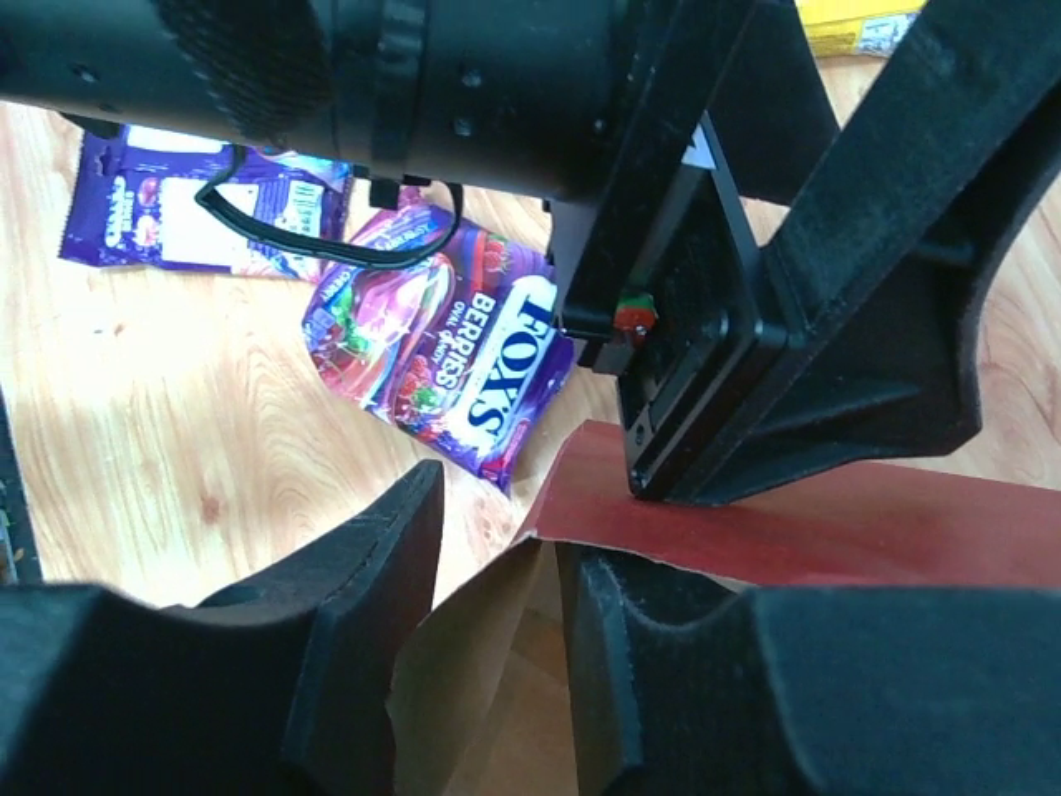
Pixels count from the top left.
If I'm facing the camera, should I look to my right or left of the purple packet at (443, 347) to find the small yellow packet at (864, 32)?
Left
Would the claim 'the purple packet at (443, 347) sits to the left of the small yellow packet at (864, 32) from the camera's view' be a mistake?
No
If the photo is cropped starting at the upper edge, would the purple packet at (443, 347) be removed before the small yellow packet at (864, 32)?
No
